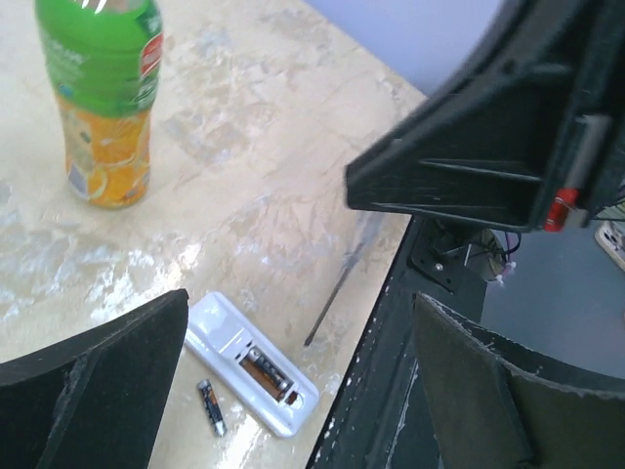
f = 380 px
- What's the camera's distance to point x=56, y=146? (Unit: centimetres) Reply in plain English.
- The range from the camera to point x=56, y=146 is 34.1 cm.
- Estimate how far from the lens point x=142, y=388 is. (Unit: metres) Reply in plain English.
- The camera is separated from point x=142, y=388 by 0.108 m.
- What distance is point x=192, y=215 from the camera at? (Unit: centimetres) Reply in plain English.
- Relative to the camera, point x=192, y=215 sits at a depth of 36.6 cm.
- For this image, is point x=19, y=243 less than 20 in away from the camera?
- yes
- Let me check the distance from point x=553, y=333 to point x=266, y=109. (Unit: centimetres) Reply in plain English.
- distance from point x=553, y=333 to point x=266, y=109 is roughly 47.0 cm
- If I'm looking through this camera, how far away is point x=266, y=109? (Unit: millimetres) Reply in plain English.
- The camera is separated from point x=266, y=109 by 474 mm.
